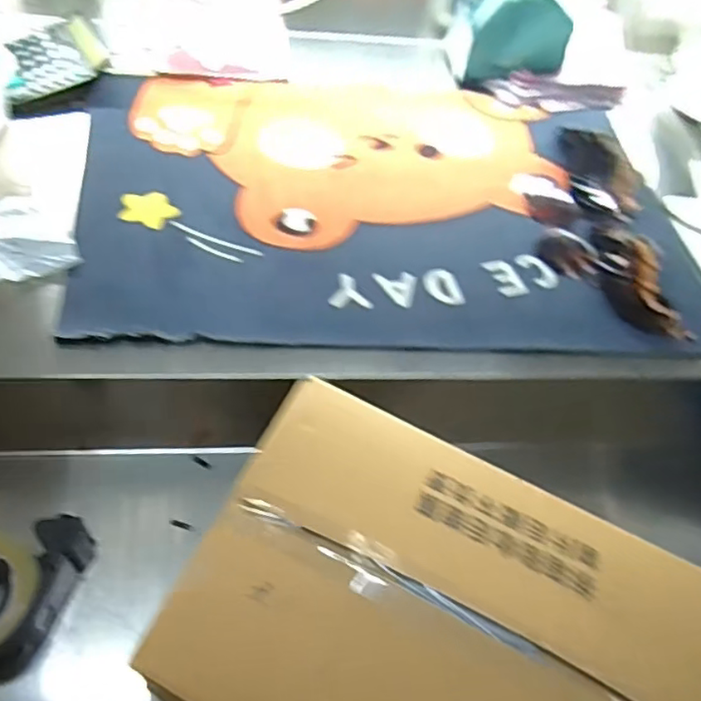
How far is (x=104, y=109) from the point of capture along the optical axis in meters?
0.753

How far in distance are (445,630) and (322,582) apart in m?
0.097

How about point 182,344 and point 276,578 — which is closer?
point 276,578

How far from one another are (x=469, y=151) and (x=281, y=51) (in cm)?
29.9

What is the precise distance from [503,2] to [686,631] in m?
0.772

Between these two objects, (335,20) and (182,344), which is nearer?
(182,344)

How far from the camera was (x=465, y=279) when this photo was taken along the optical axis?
2.252ft

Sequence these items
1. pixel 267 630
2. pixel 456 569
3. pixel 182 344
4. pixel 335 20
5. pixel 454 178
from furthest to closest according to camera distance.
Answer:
pixel 335 20 → pixel 454 178 → pixel 182 344 → pixel 456 569 → pixel 267 630

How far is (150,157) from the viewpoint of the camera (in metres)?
0.719

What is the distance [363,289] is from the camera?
648 mm

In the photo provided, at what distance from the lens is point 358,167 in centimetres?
76.6

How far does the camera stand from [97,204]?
65.1 cm

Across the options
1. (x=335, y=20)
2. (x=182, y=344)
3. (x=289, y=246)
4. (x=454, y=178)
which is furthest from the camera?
(x=335, y=20)

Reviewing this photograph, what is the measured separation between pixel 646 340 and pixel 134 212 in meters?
0.554

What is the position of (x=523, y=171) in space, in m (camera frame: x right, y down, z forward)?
(0.197, -0.203, 0.807)

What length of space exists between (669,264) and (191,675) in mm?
680

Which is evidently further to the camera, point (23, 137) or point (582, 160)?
point (582, 160)

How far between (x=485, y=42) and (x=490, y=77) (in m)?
0.041

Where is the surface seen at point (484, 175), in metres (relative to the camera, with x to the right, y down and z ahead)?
(0.150, -0.198, 0.797)

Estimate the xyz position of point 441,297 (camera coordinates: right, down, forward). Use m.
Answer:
(0.089, -0.048, 0.661)

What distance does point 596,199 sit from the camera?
31.40 inches

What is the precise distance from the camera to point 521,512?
0.513 m

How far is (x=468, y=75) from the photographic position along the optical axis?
917 mm
